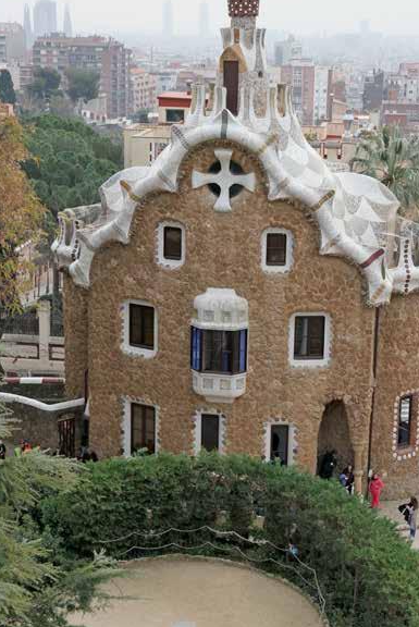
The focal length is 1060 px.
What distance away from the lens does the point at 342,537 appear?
63.1 ft

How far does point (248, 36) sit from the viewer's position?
25920 millimetres

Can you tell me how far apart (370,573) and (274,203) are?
368 inches

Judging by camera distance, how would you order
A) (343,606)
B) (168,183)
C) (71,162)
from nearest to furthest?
(343,606)
(168,183)
(71,162)

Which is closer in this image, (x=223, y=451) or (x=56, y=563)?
(x=56, y=563)

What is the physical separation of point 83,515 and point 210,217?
24.3 feet

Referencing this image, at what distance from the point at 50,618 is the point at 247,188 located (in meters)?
12.7

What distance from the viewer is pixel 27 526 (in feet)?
66.2

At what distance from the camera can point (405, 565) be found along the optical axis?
57.8 feet

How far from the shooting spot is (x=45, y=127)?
67587 mm

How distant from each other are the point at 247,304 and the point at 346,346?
2.62m

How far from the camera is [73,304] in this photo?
92.5ft

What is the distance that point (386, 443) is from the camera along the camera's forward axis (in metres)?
26.8

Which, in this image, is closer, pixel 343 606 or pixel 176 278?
pixel 343 606

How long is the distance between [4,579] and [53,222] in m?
37.3

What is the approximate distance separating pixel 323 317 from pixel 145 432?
17.6ft

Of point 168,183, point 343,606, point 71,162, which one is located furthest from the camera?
point 71,162

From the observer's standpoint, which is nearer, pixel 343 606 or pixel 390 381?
pixel 343 606

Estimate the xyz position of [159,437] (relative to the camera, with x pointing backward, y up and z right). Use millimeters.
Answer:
(-26026, -3016, -1223)

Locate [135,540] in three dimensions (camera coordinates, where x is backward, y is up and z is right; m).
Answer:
(-22.05, -4.68, -1.53)

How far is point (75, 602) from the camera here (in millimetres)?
14260

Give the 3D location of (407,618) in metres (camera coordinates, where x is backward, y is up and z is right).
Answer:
(-16.46, -4.69, 3.04)

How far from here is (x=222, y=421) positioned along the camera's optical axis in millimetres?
25317
